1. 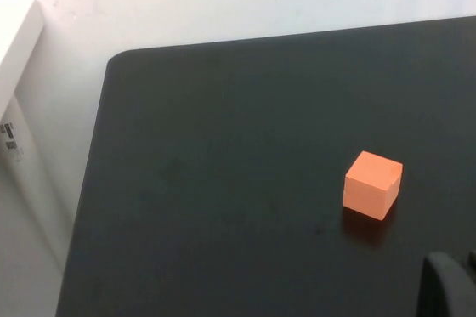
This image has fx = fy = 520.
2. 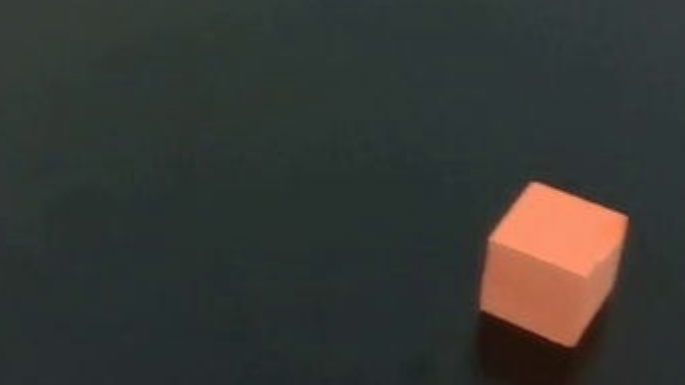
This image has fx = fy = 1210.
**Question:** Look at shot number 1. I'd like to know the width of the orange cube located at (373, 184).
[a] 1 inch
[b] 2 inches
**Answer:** b

